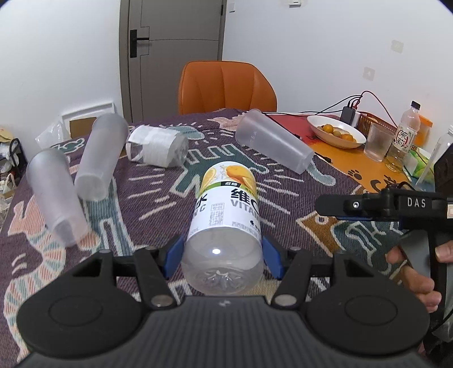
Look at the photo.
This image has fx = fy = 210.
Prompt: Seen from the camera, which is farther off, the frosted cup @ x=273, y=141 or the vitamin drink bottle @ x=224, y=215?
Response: The frosted cup.

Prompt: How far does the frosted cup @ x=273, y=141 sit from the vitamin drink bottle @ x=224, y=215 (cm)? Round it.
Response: 29 cm.

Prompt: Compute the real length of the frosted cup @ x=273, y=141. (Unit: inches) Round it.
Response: 6 in.

